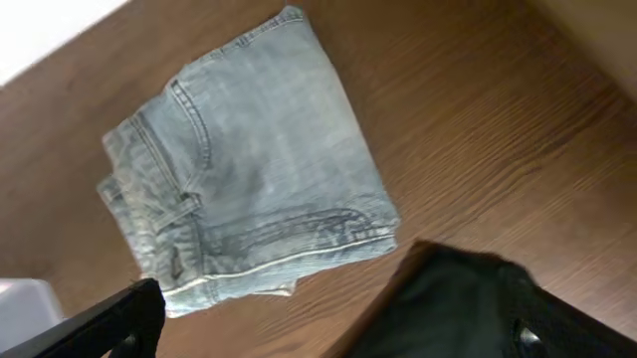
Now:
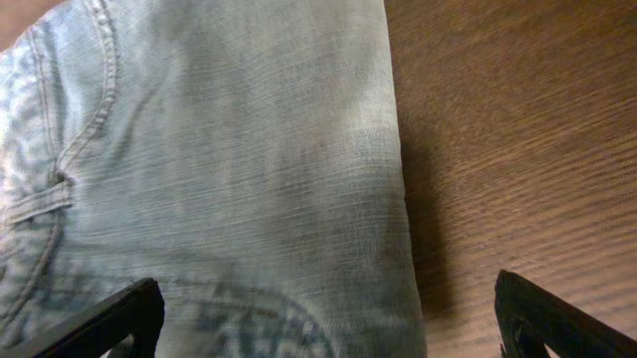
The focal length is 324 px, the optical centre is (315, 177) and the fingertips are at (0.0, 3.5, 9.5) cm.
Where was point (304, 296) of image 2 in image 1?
[347, 204]
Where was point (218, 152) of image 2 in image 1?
[286, 159]
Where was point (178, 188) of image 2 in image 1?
[269, 181]
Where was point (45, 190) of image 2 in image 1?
[177, 205]
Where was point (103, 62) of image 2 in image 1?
[193, 128]
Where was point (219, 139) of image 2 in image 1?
[285, 153]
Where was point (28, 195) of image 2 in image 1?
[164, 211]
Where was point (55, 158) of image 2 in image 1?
[176, 187]
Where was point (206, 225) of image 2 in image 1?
[289, 193]
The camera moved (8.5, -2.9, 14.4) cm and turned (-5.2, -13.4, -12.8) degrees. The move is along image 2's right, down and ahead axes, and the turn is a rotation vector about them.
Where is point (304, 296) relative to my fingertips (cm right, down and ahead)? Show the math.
Match in image 1: (347, 204)
Lens distortion: small
With the camera's turn undone = (347, 204) rotated by (5.2, 13.4, 12.8) degrees = (422, 191)
Shift in x = 422 − 304 = 118 px
Pixels from centre = 422 − 315 = 107 px
Depth = (focal length × move right − pixels from centre × move ahead) / shift = (324 × 8.5 − 107 × 14.4) / 118 = (2754 − 1540.8) / 118 = 1213.2 / 118 = 10.3 cm
Right of the camera = (x − centre x) × depth / focal length = (304 − 315) × 10.3 / 324 = -0.3 cm
Down from the camera = (y − centre y) × depth / focal length = (296 − 177) × 10.3 / 324 = 3.8 cm
From the fingertips = (right, down, depth) − fingertips = (-0.3, 3.8, 10.3) − (0.0, 3.5, 9.5) = (-0.3, 0.3, 0.8) cm
Would the fingertips close on that exact spot? maybe
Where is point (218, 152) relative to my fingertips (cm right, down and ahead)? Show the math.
Match in image 1: (286, 159)
Lens distortion: small
With the camera's turn undone = (286, 159) rotated by (5.2, 13.4, 12.8) degrees = (370, 132)
Shift in x = 370 − 218 = 152 px
Pixels from centre = 370 − 315 = 55 px
Depth = (focal length × move right − pixels from centre × move ahead) / shift = (324 × 8.5 − 55 × 14.4) / 152 = (2754 − 792) / 152 = 1962 / 152 = 12.9 cm
Right of the camera = (x − centre x) × depth / focal length = (218 − 315) × 12.9 / 324 = -3.9 cm
Down from the camera = (y − centre y) × depth / focal length = (152 − 177) × 12.9 / 324 = -1.0 cm
From the fingertips = (right, down, depth) − fingertips = (-3.9, -1.0, 12.9) − (0.0, 3.5, 9.5) = (-3.9, -4.5, 3.4) cm
Would the fingertips close on that exact spot? no
